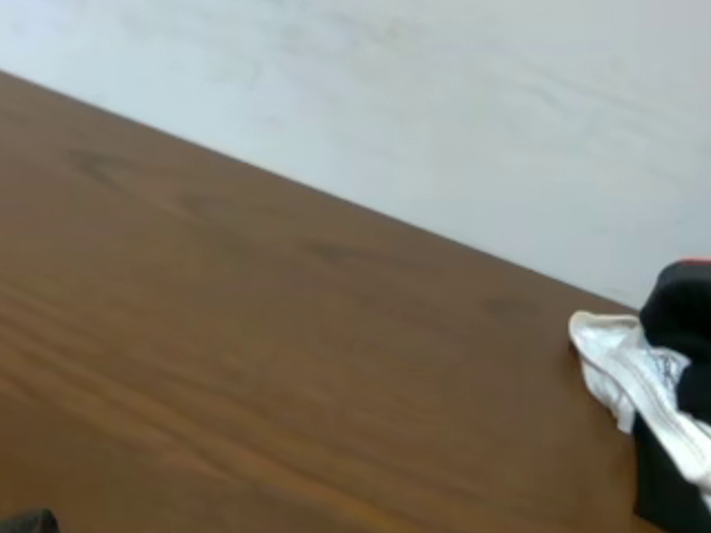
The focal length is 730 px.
Where along the depth axis is the white wall located at (x=380, y=47), counting from the camera in mm? Roughly is fine.
575 millimetres
Which lies at the greater depth: pixel (x=489, y=487) or pixel (x=319, y=54)?
pixel (x=319, y=54)
In terms of distance to the camera, which is greater: pixel (x=442, y=516) or pixel (x=466, y=105)?
pixel (x=466, y=105)
Which is nearer in depth, pixel (x=694, y=277) or pixel (x=188, y=248)?
pixel (x=694, y=277)
What distance is pixel (x=536, y=386) from the camera at in mm? Roughly is fine.
457 millimetres
